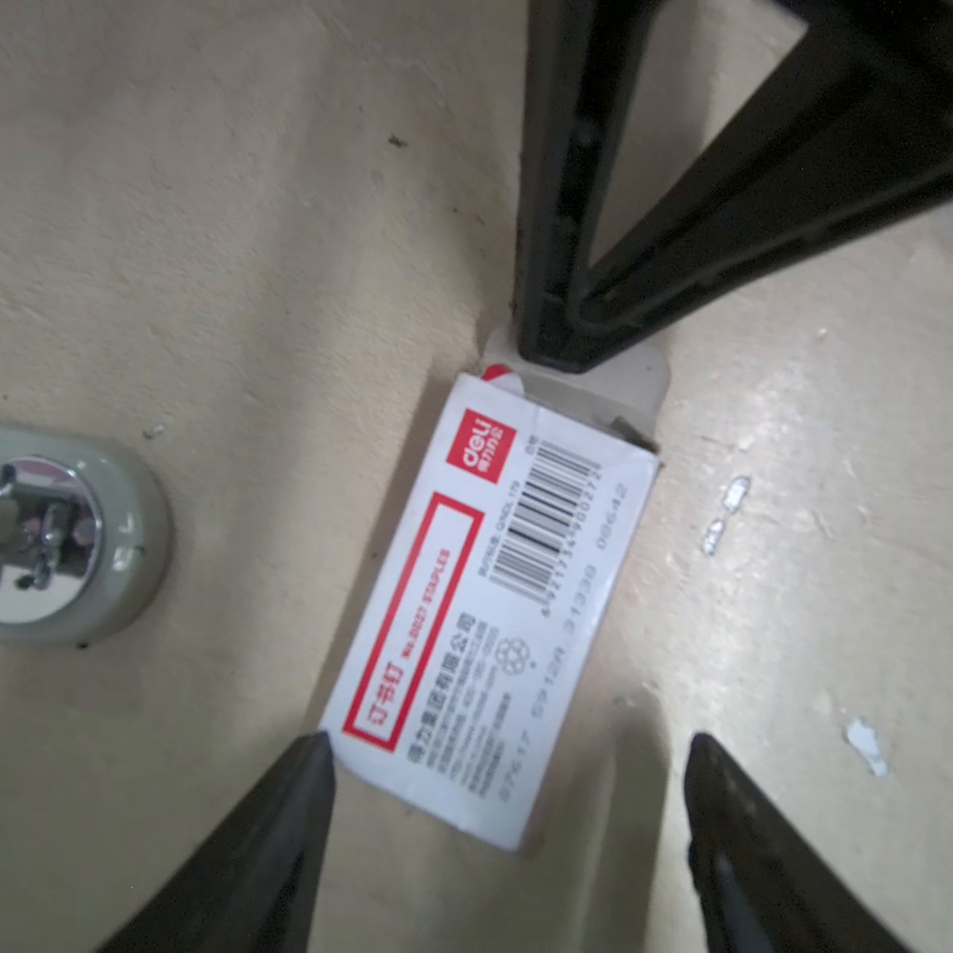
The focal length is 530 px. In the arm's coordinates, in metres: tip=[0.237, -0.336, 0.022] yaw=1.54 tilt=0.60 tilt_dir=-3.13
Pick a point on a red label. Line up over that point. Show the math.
Red label: pixel (483, 445)
Going straight down, the gripper lands at: (498, 762)
Gap right in the image ~ -0.003 m
Gap up in the image ~ 0.054 m
Image right, in the arm's axes = (cos(yaw), sin(yaw)) = (cos(1.54), sin(1.54)) = (0.031, 1.000)
Image up, in the arm's axes = (-sin(yaw), cos(yaw)) = (-1.000, 0.031)
Move = gap right * image right + gap up * image up = -0.003 * (0.031, 1.000) + 0.054 * (-1.000, 0.031) = (-0.054, -0.001) m
Target = tip + move = (0.237, -0.336) + (-0.054, -0.001) = (0.183, -0.337) m
Distance to move = sqrt((-0.054)**2 + (-0.001)**2) = 0.054 m
Already lined up (within 0.02 m)? 0.054 >= 0.02, so no
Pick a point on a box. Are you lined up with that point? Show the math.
Box: pixel (526, 504)
Going straight down, the gripper lands at: (498, 762)
Gap right in the image ~ 0.005 m
Gap up in the image ~ 0.043 m
Image right, in the arm's axes = (cos(yaw), sin(yaw)) = (cos(1.54), sin(1.54)) = (0.031, 1.000)
Image up, in the arm's axes = (-sin(yaw), cos(yaw)) = (-1.000, 0.031)
Move = gap right * image right + gap up * image up = 0.005 * (0.031, 1.000) + 0.043 * (-1.000, 0.031) = (-0.043, 0.006) m
Target = tip + move = (0.237, -0.336) + (-0.043, 0.006) = (0.194, -0.330) m
Distance to move = sqrt((-0.043)**2 + 0.006**2) = 0.043 m
Lined up (within 0.02 m)? 0.043 >= 0.02, so no
